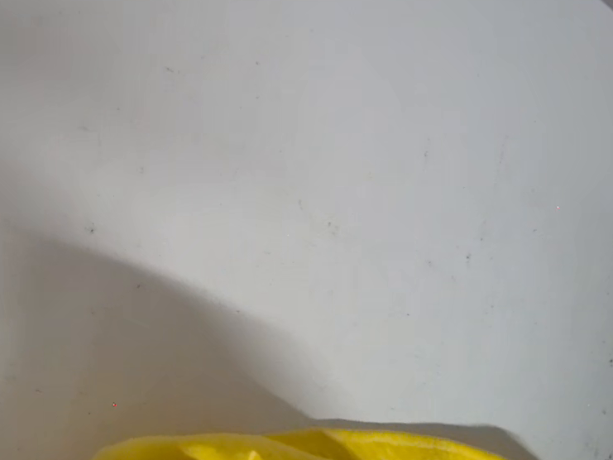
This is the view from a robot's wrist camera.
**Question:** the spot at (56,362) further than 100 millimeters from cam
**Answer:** Yes

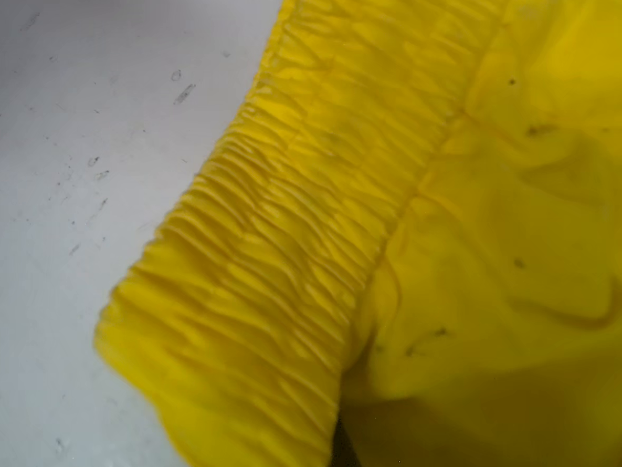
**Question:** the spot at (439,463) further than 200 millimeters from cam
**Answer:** No

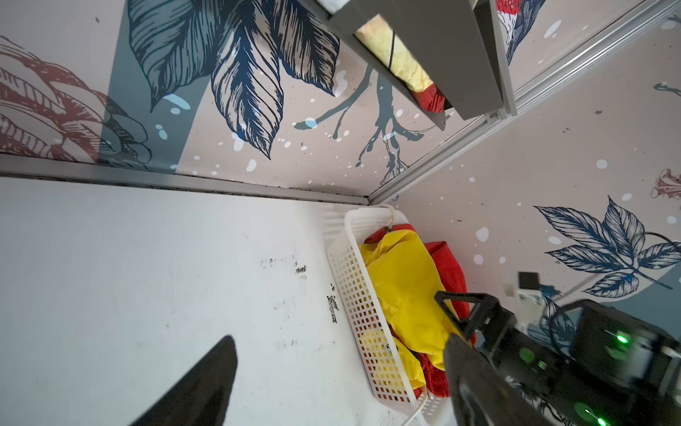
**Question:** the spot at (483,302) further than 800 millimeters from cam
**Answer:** No

